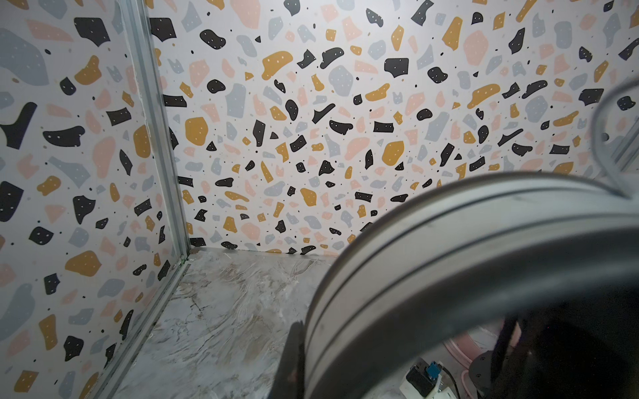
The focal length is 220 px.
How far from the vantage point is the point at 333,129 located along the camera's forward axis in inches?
22.25

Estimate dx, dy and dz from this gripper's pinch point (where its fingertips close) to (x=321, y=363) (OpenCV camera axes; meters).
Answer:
(0.002, -0.013, -0.036)

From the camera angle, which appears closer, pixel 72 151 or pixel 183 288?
pixel 72 151

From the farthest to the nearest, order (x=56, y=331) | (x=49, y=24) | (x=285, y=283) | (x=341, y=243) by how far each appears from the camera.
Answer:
(x=341, y=243) > (x=285, y=283) > (x=56, y=331) > (x=49, y=24)

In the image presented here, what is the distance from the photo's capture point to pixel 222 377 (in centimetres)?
41.1

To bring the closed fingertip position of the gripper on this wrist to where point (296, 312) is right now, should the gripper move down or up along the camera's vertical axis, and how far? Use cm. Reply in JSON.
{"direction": "down", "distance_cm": 18.0}

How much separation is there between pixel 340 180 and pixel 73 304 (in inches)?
22.94

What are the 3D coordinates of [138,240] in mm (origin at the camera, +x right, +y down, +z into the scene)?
(-402, 65, 510)

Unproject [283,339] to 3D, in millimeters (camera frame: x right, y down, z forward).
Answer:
(-68, 261, 481)

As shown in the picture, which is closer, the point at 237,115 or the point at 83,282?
the point at 83,282

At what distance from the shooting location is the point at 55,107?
12.86 inches

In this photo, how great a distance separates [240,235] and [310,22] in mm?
541

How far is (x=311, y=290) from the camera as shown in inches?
23.64

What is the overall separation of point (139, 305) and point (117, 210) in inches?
8.85

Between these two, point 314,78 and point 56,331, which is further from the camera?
point 314,78

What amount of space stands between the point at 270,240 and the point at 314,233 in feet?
0.456

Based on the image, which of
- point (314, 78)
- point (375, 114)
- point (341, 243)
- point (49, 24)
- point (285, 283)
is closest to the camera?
point (49, 24)

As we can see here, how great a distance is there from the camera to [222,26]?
0.456 m

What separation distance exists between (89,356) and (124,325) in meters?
0.082

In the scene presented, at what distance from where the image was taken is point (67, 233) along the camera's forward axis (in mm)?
355

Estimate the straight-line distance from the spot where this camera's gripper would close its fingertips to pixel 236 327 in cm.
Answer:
47.4

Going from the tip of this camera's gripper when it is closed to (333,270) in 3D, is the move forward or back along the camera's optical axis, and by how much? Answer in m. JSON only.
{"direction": "back", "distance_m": 0.018}

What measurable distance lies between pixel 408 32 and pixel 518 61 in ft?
0.885

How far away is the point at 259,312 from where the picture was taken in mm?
530

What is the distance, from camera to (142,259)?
52.7 cm

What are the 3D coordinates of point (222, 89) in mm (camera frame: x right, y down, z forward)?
(-211, -255, 507)

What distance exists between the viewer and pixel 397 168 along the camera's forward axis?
2.043ft
